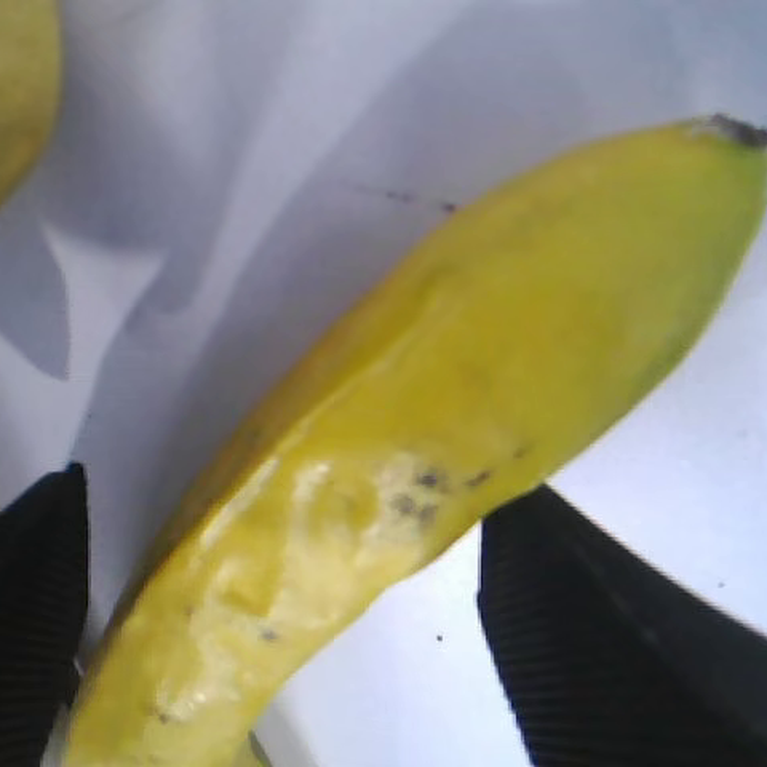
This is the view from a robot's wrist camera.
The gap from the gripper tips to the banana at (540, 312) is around 53 mm.
